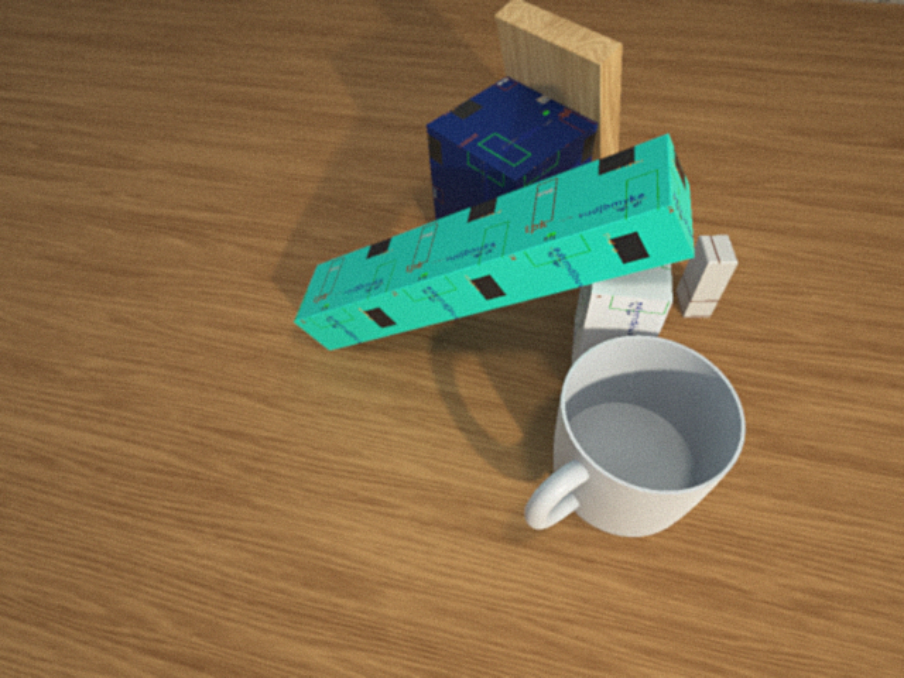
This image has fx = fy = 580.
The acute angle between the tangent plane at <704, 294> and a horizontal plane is 90 deg.
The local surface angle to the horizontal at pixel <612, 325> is 90 deg.
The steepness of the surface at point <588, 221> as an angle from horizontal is 30 deg.
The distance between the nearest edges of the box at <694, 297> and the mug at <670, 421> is 7 centimetres.
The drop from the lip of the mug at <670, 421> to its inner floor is 6 centimetres.
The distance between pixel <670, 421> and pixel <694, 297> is 8 centimetres.
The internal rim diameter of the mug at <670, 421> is 7 centimetres.
